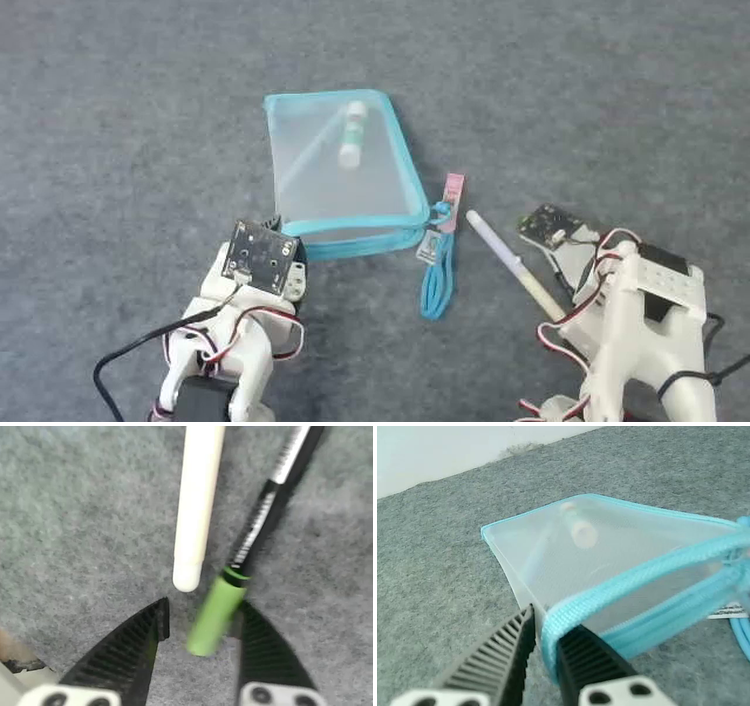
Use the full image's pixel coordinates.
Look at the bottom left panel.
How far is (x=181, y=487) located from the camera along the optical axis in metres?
0.095

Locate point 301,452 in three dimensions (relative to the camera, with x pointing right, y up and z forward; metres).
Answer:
(0.037, 0.038, 0.089)

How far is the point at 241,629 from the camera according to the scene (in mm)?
107

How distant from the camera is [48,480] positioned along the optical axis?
0.105 meters

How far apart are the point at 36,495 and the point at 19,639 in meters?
0.083

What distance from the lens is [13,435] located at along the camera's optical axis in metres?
0.098

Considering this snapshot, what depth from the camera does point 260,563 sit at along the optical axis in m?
0.113

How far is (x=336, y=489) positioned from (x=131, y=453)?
77 millimetres

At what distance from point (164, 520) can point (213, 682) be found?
9.3 cm

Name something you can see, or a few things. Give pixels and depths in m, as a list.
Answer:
- green pen (214, 615): 0.115 m
- white pen (198, 501): 0.094 m

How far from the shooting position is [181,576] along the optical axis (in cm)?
10.9

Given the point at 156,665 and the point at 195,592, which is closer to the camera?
the point at 195,592

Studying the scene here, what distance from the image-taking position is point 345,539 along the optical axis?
0.347 ft

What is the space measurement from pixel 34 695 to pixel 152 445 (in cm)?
8.8

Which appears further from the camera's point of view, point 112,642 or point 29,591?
point 29,591

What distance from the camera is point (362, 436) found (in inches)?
3.55

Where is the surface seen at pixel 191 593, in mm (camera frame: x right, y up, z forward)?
(0, -13, 122)

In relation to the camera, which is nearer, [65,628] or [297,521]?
[297,521]
